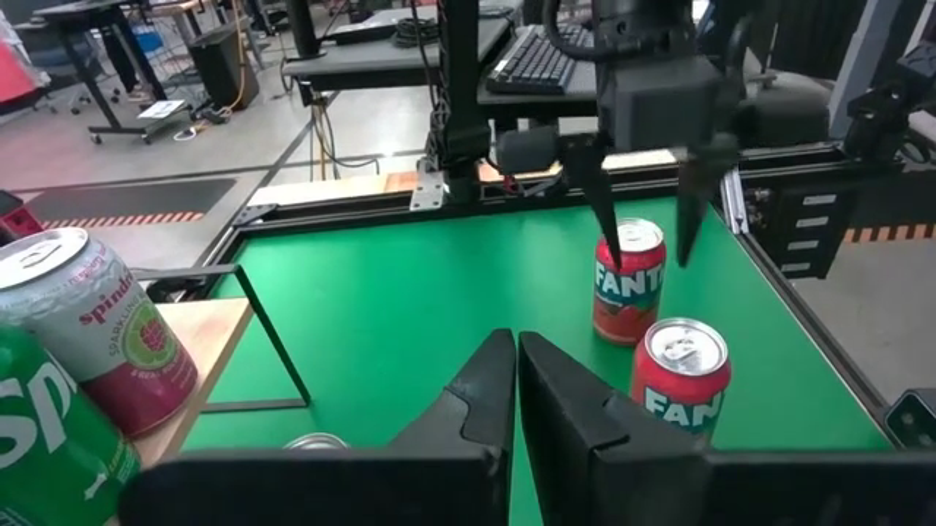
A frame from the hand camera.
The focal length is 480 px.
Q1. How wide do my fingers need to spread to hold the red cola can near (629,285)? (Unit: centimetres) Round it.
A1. A gripper closing on the red cola can near (629,285) needs an opening of about 6 cm.

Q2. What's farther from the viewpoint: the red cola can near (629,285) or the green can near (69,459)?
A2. Comparing how far the red cola can near (629,285) and the green can near (69,459) are from the camera, the farther is the red cola can.

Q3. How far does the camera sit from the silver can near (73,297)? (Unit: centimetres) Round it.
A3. Measured from the camera, the silver can near (73,297) is 24 cm away.

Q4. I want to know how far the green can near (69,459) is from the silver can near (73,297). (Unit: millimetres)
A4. The direct distance between the green can near (69,459) and the silver can near (73,297) works out to 78 mm.

